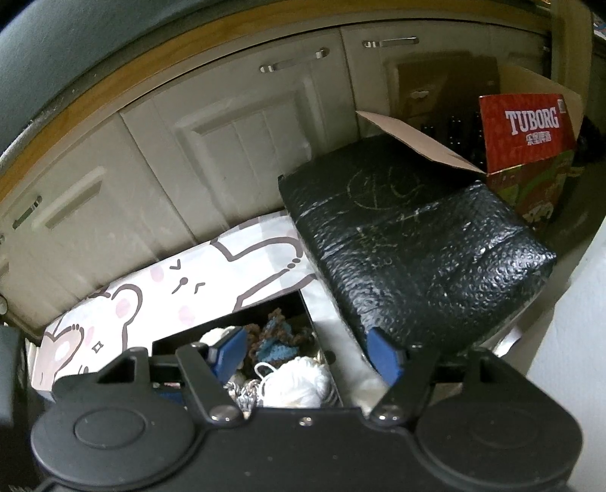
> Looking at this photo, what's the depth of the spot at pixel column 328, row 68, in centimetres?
approx. 36.0 cm
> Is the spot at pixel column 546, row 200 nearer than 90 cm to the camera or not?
yes
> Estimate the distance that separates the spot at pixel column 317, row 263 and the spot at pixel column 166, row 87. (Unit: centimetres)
approx. 32.9 cm
